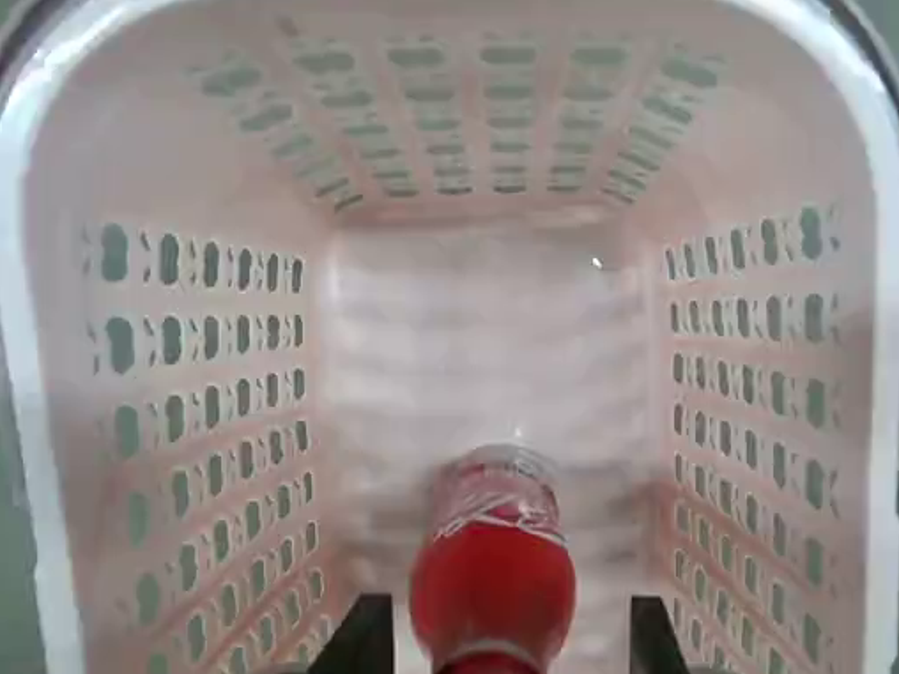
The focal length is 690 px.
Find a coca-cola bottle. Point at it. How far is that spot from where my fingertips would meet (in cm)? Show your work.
Where the fingertips would meet: pixel (513, 625), depth ≈ 15.6 cm
Coca-cola bottle: pixel (491, 607), depth ≈ 17.9 cm
Ahead = object depth - fingertip depth = 17.9 - 15.6 = 2.3 cm
Right of the fingertips ≈ -0.7 cm
Down from the fingertips ≈ 0.3 cm
Straight-line distance = √(ahead² + right² + down²) = √(2.3² + (-0.7)² + 0.3²) = 2.4 cm
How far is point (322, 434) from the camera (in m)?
0.302
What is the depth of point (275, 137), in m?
0.192
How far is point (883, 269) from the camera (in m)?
0.148
